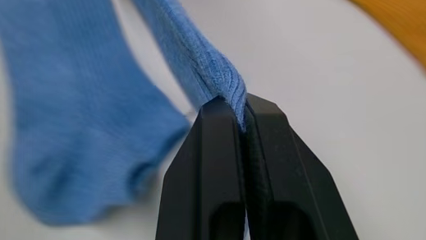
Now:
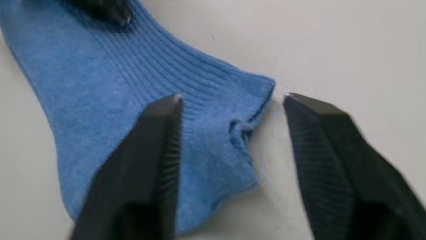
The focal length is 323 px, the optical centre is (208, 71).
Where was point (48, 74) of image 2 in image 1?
[23, 60]
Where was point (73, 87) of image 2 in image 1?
[41, 78]
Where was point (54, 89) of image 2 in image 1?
[26, 76]
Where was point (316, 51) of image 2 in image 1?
[257, 87]
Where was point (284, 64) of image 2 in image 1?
hidden
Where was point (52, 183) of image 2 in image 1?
[12, 159]
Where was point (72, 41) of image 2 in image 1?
[49, 31]
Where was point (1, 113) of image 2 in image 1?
out of view
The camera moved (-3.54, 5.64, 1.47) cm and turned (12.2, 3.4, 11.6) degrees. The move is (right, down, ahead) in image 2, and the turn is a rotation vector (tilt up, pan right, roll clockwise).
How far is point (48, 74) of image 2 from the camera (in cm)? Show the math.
Match in image 1: (23, 60)
Lens distortion: small
With the camera's turn undone = (23, 60) rotated by (-12.2, -3.4, -11.6) degrees = (0, 172)
Disparity in y = 172 − 74 = 98 px
Pixels from centre = 172 − 71 = 101 px
Depth = (focal length × move down − pixels from centre × move ahead) / disparity = (323 × 5.64 − 101 × 1.47) / 98 = (1821.72 − 148.47) / 98 = 1673.25 / 98 = 17.1 cm
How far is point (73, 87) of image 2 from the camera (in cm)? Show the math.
Match in image 1: (41, 78)
Lens distortion: small
With the camera's turn undone = (41, 78) rotated by (-12.2, -3.4, -11.6) degrees = (21, 188)
Disparity in y = 188 − 87 = 101 px
Pixels from centre = 188 − 71 = 117 px
Depth = (focal length × move down − pixels from centre × move ahead) / disparity = (323 × 5.64 − 117 × 1.47) / 101 = (1821.72 − 171.99) / 101 = 1649.73 / 101 = 16.3 cm
